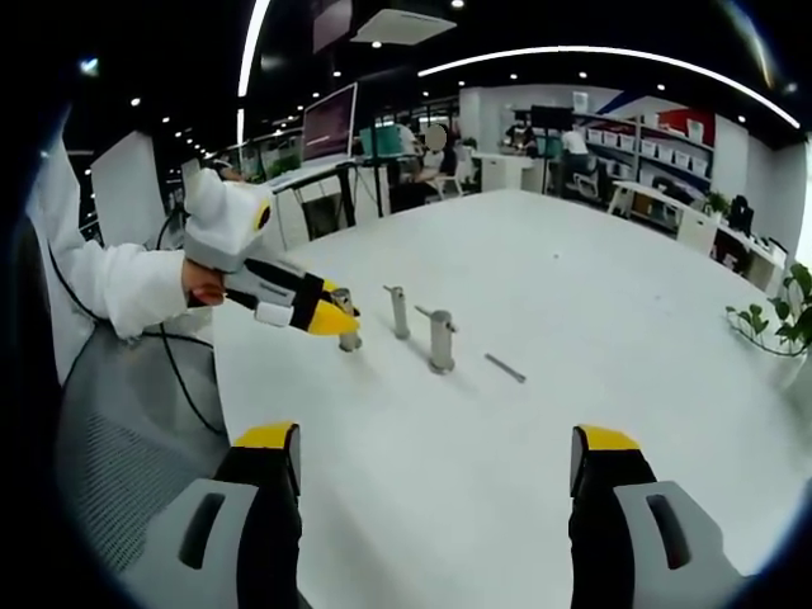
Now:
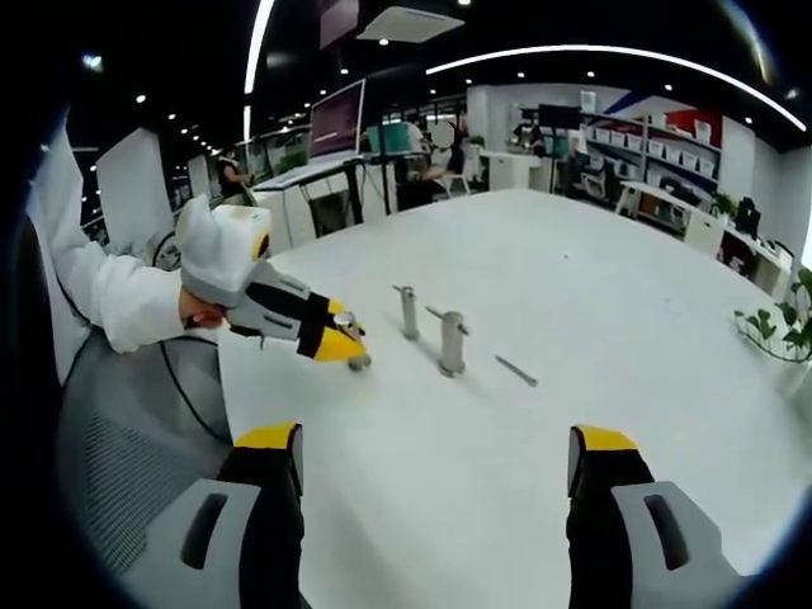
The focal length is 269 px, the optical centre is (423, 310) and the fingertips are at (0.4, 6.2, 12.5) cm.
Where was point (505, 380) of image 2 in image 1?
[494, 377]
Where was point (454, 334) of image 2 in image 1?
[443, 332]
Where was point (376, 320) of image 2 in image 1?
[368, 320]
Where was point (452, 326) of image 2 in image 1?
[441, 325]
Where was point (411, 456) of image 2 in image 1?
[403, 451]
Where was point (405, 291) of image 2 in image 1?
[395, 291]
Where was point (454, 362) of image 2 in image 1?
[444, 359]
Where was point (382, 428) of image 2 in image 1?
[375, 424]
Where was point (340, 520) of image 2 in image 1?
[337, 520]
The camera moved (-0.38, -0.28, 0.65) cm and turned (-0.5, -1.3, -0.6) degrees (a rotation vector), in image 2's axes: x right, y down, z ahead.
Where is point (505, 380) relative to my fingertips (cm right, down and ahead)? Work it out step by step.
Same point in image 1: (494, 377)
Lens distortion: small
With the camera's turn undone = (494, 377) rotated by (0.5, 1.3, 0.6) degrees = (500, 376)
Parallax in x = 500 - 505 = -5 px, too small to triangulate
Depth by eye ≈ 25.0 cm
Right of the camera ≈ 8.1 cm
Down from the camera ≈ 6.9 cm
From the fingertips = (right, down, depth) - fingertips = (8.1, 6.9, 25.0) - (0.4, 6.2, 12.5) = (7.7, 0.7, 12.5) cm
Between the fingers? no
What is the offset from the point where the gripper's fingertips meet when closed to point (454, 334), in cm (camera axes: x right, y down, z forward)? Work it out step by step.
Same point in image 1: (443, 332)
Lens distortion: small
With the camera's turn undone = (443, 332) rotated by (0.5, 1.3, 0.6) degrees = (449, 330)
Parallax in x = 449 - 454 = -5 px, too small to triangulate
Depth by eye ≈ 23.2 cm
Right of the camera = (x - centre x) · depth / focal length = (454 - 423) · 23.2 / 269 = 2.7 cm
Down from the camera = (y - centre y) · depth / focal length = (334 - 310) · 23.2 / 269 = 2.1 cm
From the fingertips = (right, down, depth) - fingertips = (2.7, 2.1, 23.2) - (0.4, 6.2, 12.5) = (2.3, -4.1, 10.7) cm
Between the fingers? no
